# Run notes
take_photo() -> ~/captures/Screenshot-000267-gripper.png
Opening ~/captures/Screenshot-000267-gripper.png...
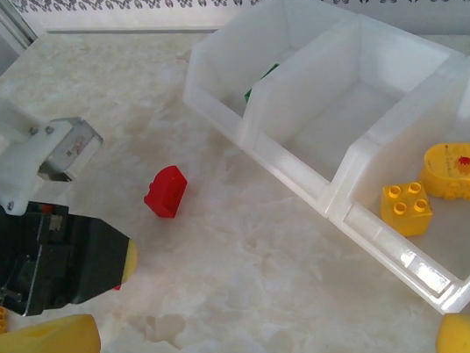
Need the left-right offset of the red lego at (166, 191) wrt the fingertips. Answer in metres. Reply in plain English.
0.102 metres left, roughly.
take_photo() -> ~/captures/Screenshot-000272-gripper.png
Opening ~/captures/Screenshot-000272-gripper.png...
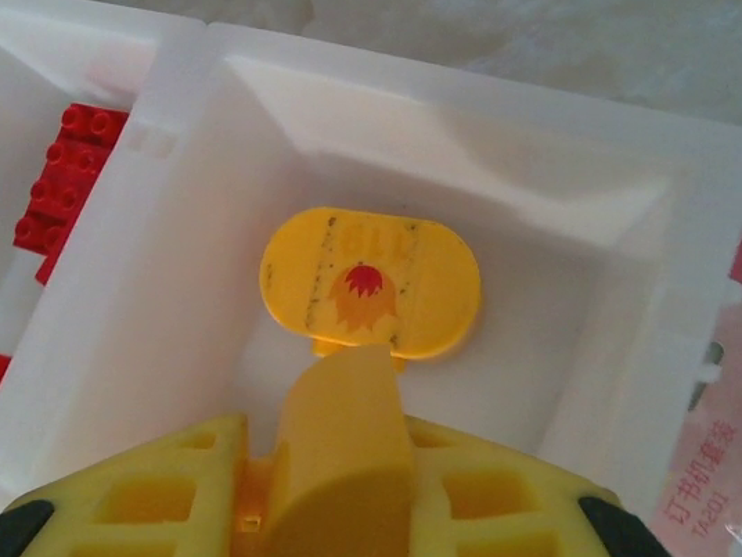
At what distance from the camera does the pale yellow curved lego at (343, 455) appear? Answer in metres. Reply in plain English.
I'd estimate 0.063 metres.
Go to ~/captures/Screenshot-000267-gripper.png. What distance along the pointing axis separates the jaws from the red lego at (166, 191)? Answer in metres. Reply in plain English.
Approximately 0.253 metres.
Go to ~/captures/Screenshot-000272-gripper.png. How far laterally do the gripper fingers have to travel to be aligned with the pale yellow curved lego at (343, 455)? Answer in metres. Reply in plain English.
Should be 0.004 metres right.
